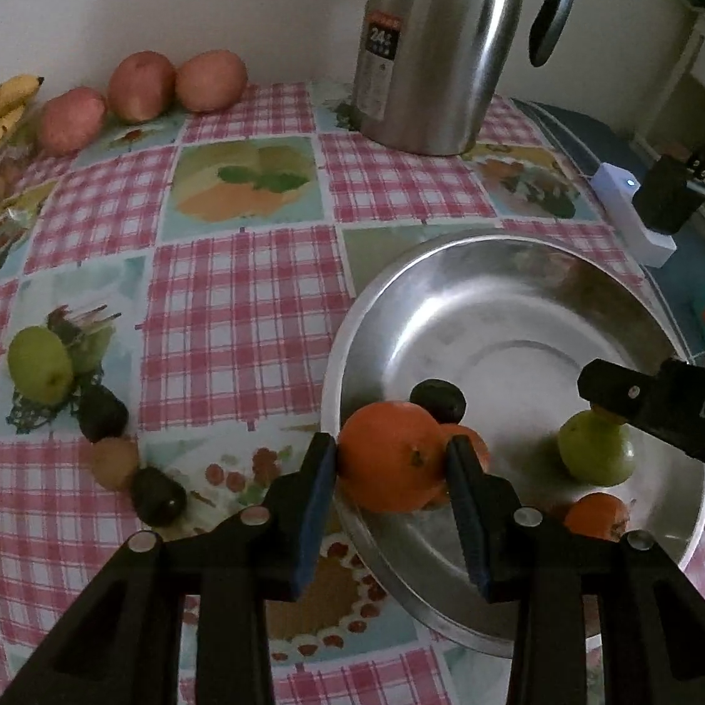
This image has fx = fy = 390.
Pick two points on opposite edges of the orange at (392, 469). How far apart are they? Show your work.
True span ≈ 3.7 cm
Endpoints: (392, 401), (392, 512)
Span in the image = 512 - 401 = 111 px
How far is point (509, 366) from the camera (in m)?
0.211
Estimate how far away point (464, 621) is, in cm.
11.8
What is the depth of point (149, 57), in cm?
24.6
